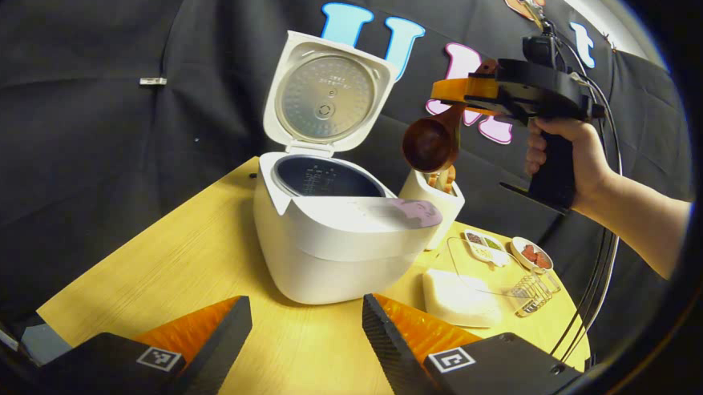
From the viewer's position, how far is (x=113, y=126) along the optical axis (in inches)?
18.77

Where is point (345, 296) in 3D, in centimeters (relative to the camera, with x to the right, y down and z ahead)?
(-0.4, 15.9, 34.2)

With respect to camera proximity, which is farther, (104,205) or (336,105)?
(104,205)

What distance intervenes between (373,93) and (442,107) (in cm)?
38.2

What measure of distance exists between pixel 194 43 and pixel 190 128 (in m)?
0.34

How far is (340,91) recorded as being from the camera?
45.5 cm

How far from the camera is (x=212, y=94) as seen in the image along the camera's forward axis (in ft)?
2.21

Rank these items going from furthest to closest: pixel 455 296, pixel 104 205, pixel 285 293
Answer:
pixel 104 205, pixel 455 296, pixel 285 293

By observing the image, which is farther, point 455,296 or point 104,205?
point 104,205

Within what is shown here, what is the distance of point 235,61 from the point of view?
63.8 centimetres

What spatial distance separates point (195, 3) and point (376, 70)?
2.301 feet

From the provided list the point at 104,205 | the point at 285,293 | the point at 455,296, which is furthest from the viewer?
the point at 104,205

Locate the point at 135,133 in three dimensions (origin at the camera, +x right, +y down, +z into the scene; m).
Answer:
(-0.667, -0.226, 0.570)

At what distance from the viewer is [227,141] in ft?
2.47

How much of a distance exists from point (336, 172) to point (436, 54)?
0.58 m

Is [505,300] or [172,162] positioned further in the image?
[172,162]

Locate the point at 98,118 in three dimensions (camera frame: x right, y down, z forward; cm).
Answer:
(-68.8, -24.6, 41.1)

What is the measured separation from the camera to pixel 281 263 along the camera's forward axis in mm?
301

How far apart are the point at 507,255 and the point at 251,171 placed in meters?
0.83

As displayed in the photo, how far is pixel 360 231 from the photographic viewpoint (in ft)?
0.85

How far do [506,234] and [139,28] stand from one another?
154.5 cm

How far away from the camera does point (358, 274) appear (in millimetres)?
313

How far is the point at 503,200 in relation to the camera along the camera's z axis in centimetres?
87.5
